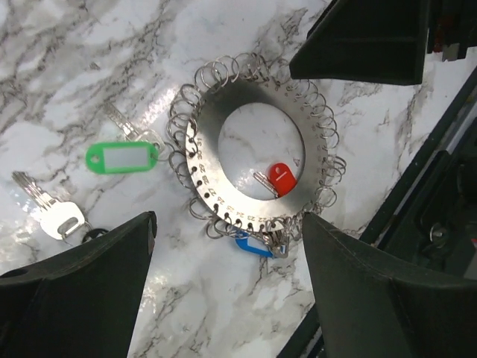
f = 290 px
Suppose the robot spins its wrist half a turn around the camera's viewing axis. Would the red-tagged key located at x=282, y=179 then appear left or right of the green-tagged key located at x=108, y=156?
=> Left
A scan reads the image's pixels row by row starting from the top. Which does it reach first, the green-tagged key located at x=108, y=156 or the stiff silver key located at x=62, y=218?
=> The green-tagged key
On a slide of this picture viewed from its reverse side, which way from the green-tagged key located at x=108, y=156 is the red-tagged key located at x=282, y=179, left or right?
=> Left
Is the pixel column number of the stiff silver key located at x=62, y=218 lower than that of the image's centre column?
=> Yes
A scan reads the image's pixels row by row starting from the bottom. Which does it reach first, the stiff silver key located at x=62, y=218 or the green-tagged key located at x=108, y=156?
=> The stiff silver key
